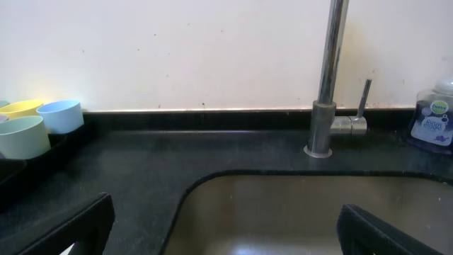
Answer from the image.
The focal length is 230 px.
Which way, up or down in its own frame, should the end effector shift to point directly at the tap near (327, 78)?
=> down
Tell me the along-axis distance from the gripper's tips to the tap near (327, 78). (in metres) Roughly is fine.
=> 0.31 metres
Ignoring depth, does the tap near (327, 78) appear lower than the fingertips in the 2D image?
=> no
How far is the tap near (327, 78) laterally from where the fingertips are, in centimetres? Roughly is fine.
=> 16 centimetres to the right
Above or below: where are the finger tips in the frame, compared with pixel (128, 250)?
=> above
